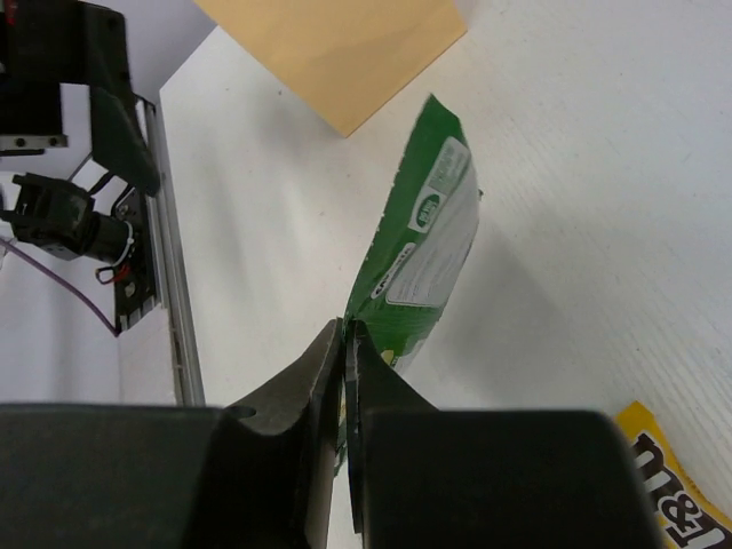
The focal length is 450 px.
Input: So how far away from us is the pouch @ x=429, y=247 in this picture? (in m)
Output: 0.142
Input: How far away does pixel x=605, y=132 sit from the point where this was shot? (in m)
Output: 0.309
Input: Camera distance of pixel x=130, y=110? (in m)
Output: 0.294
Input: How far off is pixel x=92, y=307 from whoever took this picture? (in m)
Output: 0.631
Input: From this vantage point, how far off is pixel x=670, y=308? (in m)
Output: 0.258
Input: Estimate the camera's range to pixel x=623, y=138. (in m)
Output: 0.300
